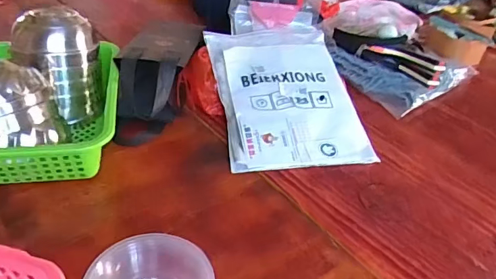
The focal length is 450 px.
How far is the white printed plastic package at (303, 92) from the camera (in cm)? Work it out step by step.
Opposite edges: (229, 160), (380, 160)
Actual size ≈ 25.3 cm
Apparent size = 380 - 229 = 151 px
Distance from the camera = focal length × actual size / apparent size = 450 × 25.3 / 151 = 75.4 cm
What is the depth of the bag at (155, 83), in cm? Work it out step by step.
Opposite edges: (167, 21), (124, 146)
Actual size ≈ 22.6 cm
Apparent size = √((167 - 124)² + (146 - 21)²) = 132 px
Distance from the camera = focal length × actual size / apparent size = 450 × 22.6 / 132 = 77.0 cm
